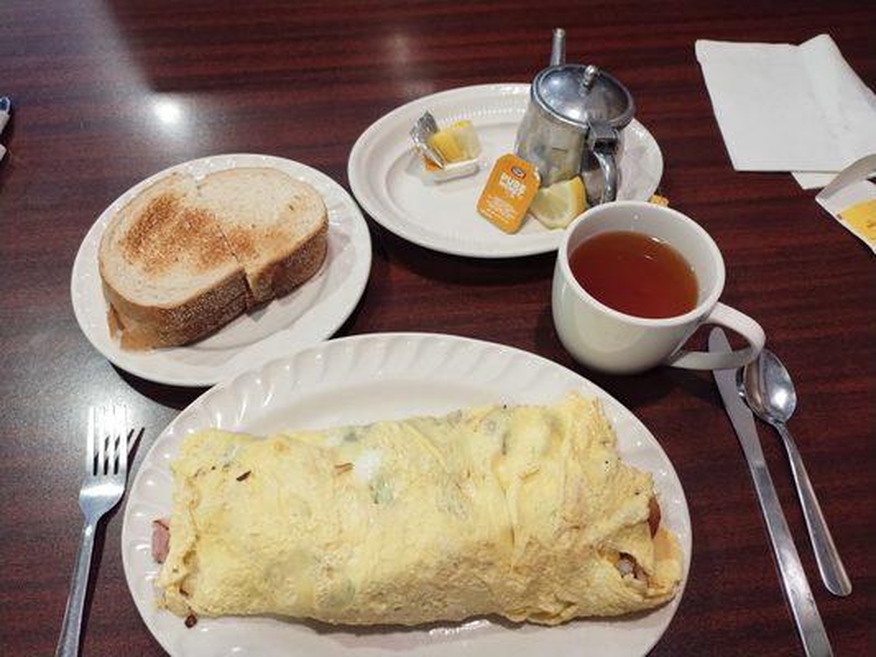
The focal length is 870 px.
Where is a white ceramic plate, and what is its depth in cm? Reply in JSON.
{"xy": [459, 196], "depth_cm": 58.3}
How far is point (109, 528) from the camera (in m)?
0.442
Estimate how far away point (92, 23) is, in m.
0.707
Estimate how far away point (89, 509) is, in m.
0.442
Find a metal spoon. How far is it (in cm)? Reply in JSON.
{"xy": [779, 411], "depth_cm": 48.3}
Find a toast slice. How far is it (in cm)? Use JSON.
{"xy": [170, 268], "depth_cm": 50.3}
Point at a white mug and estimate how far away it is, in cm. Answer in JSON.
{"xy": [643, 334], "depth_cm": 44.1}
